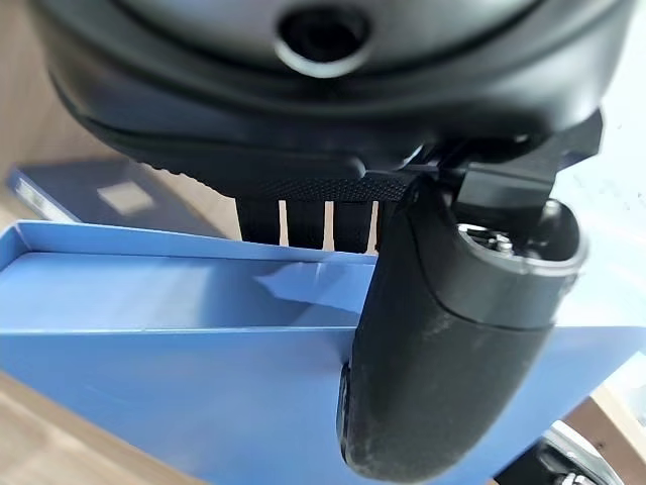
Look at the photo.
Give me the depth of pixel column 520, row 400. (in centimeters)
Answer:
Looks like 15.5cm.
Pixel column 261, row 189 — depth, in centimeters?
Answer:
9.3cm, roughly.
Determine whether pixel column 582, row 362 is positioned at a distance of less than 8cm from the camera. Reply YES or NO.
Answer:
NO
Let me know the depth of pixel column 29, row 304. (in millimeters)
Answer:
It's roughly 103mm from the lens.
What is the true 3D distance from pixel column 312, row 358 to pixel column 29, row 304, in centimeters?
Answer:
~9.7cm
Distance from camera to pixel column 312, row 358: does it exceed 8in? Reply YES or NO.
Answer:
NO
